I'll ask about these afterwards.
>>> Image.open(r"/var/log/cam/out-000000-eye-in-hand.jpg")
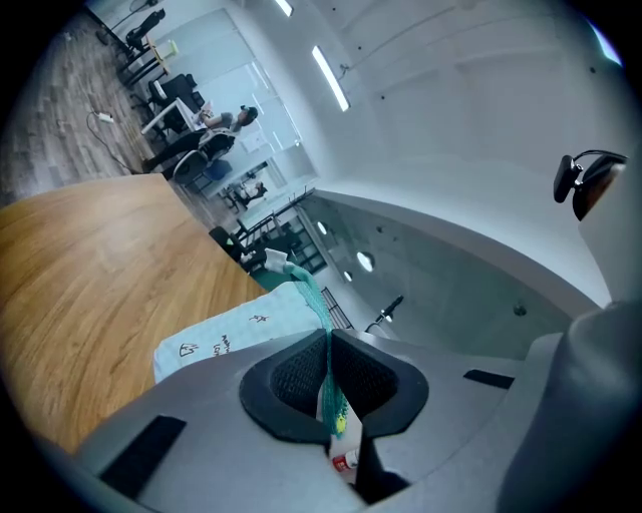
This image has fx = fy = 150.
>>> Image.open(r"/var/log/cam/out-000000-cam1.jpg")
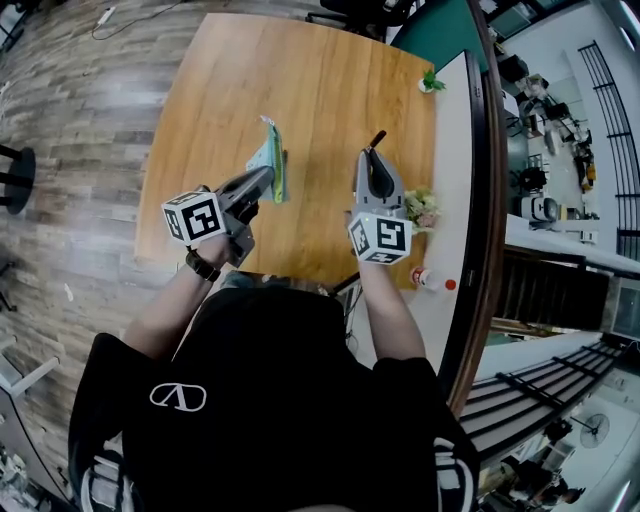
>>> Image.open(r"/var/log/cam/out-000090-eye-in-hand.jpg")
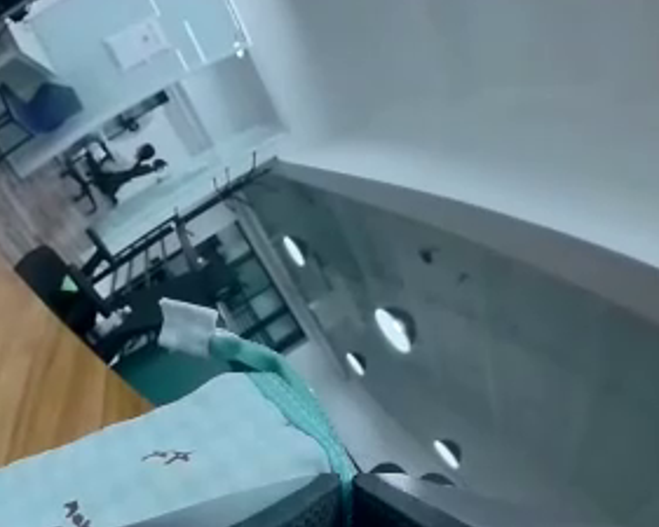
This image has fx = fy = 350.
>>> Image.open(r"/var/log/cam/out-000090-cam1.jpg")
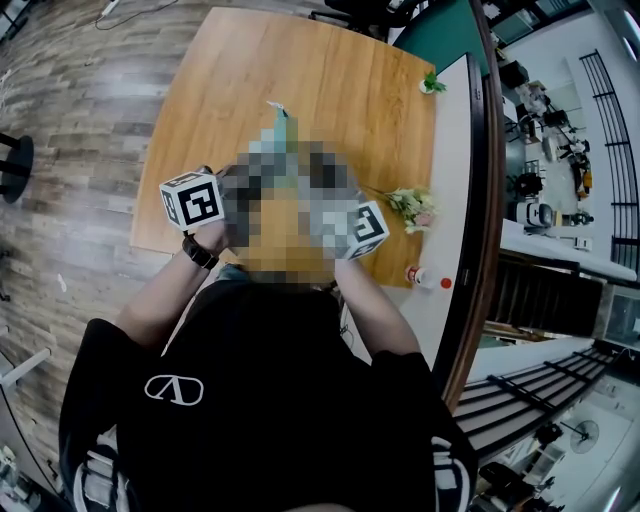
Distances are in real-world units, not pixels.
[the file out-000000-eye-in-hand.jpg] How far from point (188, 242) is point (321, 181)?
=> 3.58 m
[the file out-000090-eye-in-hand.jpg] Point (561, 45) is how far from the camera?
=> 2.16 m
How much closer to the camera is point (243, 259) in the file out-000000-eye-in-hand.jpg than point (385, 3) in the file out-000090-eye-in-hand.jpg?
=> 1.64 m
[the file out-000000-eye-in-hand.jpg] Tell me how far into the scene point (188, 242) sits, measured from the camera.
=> 0.48 m
